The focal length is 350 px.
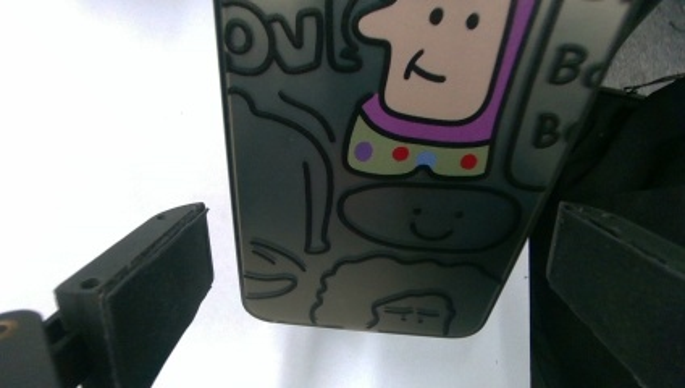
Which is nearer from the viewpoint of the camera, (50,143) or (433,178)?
(433,178)

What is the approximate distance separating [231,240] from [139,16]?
0.157 metres

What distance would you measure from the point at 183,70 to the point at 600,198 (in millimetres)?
276

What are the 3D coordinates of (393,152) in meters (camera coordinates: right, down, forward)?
(0.012, -0.010, 0.084)

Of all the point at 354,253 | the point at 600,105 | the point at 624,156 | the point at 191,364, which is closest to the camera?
the point at 354,253

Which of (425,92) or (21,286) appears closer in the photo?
(425,92)

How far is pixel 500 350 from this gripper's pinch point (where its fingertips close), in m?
0.105

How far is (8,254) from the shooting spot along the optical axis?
0.176m

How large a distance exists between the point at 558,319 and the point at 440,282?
0.569 ft

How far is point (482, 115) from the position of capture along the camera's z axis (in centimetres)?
7.8

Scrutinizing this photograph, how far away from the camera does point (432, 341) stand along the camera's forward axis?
165 mm

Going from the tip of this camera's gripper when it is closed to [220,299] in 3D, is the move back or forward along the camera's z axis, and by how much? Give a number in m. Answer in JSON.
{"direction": "forward", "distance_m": 0.057}

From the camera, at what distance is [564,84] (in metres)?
0.074

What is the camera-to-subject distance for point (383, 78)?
0.247 ft

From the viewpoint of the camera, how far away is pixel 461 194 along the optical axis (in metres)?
0.089

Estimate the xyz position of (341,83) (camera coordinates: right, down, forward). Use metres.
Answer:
(0.000, -0.024, 0.077)

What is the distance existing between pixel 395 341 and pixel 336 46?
0.139 meters

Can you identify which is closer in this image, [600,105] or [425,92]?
[425,92]

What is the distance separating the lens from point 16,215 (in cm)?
18.2

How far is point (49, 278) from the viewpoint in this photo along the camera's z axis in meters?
0.173

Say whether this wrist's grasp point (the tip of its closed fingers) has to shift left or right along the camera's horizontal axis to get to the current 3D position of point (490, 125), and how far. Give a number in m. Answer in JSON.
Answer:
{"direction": "right", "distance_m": 0.024}

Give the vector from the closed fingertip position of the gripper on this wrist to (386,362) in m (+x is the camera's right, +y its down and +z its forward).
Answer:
(0.011, 0.071, 0.049)

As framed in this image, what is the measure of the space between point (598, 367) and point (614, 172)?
0.417 ft

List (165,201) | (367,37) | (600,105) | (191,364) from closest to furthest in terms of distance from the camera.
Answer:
(367,37) < (191,364) < (165,201) < (600,105)

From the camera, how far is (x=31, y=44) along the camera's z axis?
21.2 cm

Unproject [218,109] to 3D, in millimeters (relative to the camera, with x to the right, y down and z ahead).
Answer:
(-71, -49, 201)
